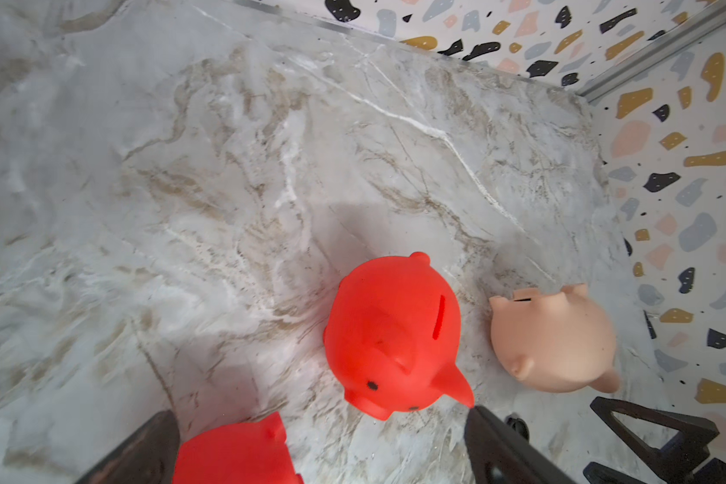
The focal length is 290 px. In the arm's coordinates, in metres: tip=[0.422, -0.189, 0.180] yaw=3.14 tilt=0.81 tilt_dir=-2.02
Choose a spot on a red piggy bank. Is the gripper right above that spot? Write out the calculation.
Red piggy bank: at (393, 330)
Where the gripper would land: (241, 370)
Offset right in the image: about 0.081 m
Offset up in the image: about 0.029 m
Image right, in the arm's axes = (cos(yaw), sin(yaw)) = (cos(3.14), sin(3.14)) = (-1.000, 0.002)
Image up, in the arm's axes = (-sin(yaw), cos(yaw)) = (-0.002, -1.000)
Move = offset right * image right + offset up * image up = 0.081 * (-1.000, 0.002) + 0.029 * (-0.002, -1.000) = (-0.081, -0.029) m
New position = tip + move = (0.422, -0.189) + (-0.081, -0.029) = (0.341, -0.218) m
Length of the move = sqrt((-0.081)^2 + (-0.029)^2) = 0.086 m
Lined up (within 0.02 m)? 0.086 >= 0.02, so no
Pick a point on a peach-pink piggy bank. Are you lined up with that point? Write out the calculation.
Peach-pink piggy bank: at (551, 333)
Where the gripper would land: (241, 370)
Offset right in the image: about 0.281 m
Offset up in the image: about 0.026 m
Image right, in the arm's axes = (cos(yaw), sin(yaw)) = (cos(3.14), sin(3.14)) = (-1.000, 0.002)
Image up, in the arm's axes = (-sin(yaw), cos(yaw)) = (-0.002, -1.000)
Move = offset right * image right + offset up * image up = 0.281 * (-1.000, 0.002) + 0.026 * (-0.002, -1.000) = (-0.281, -0.025) m
New position = tip + move = (0.422, -0.189) + (-0.281, -0.025) = (0.141, -0.214) m
Length of the move = sqrt((-0.281)^2 + (-0.025)^2) = 0.282 m
Lined up (within 0.02 m)? 0.282 >= 0.02, so no
